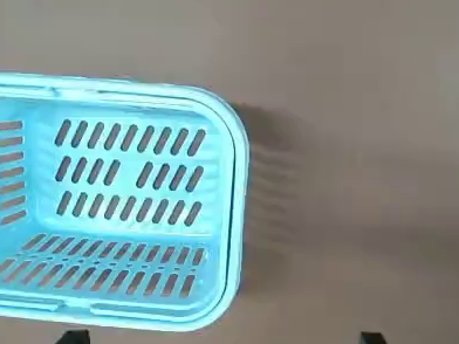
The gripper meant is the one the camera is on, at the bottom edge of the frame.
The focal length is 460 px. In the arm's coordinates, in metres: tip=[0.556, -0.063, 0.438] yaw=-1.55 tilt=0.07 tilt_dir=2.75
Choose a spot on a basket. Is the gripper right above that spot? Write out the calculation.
Basket: at (227, 139)
Where the gripper would land: (259, 167)
Offset right in the picture ≈ -0.024 m
Offset up in the picture ≈ 0.050 m
Picture right, in the arm's axes = (cos(yaw), sin(yaw)) = (cos(-1.55), sin(-1.55)) = (0.021, -1.000)
Picture up, in the arm's axes = (-sin(yaw), cos(yaw)) = (1.000, 0.021)
Move = offset right × picture right + offset up × picture up = -0.024 × (0.021, -1.000) + 0.050 × (1.000, 0.021) = (0.049, 0.025) m
New position = tip + move = (0.556, -0.063) + (0.049, 0.025) = (0.605, -0.038) m
Distance to move = √(0.049² + 0.025²) = 0.055 m
Lined up (within 0.02 m)? 0.055 ≥ 0.02, so no
